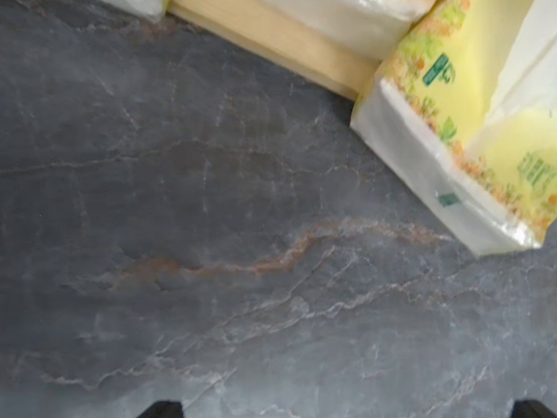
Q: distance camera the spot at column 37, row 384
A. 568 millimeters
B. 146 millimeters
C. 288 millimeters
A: B. 146 millimeters
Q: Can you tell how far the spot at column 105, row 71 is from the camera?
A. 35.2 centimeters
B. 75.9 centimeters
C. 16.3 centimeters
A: C. 16.3 centimeters
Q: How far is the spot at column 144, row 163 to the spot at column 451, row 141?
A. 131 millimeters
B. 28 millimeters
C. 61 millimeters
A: A. 131 millimeters
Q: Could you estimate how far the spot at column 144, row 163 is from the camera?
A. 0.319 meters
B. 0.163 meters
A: B. 0.163 meters
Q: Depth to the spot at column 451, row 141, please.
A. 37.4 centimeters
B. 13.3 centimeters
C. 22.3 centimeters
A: B. 13.3 centimeters
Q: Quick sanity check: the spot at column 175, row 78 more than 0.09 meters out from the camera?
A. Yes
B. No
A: A. Yes
